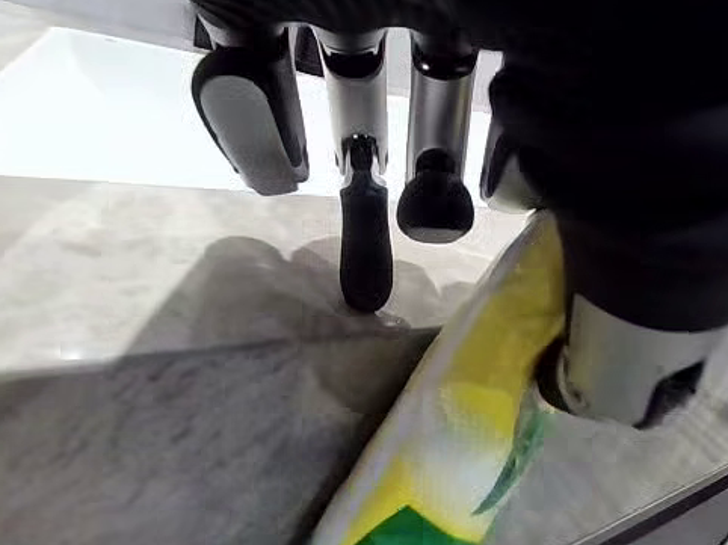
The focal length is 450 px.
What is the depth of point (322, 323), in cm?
11.4
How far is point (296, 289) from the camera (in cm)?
12.1
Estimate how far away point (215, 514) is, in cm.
11.8
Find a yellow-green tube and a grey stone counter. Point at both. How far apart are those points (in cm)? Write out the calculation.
Yellow-green tube: pixel (459, 424), depth: about 10.0 cm
Grey stone counter: pixel (68, 272), depth: about 10.0 cm
Gap across the image: about 9.2 cm
Depth gap = 10.0 - 10.0 = 0.0 cm
Straight-line distance = sqrt(gap across the image^2 + depth gap^2) = sqrt(9.2^2 + 0.0^2) = 9.2 cm
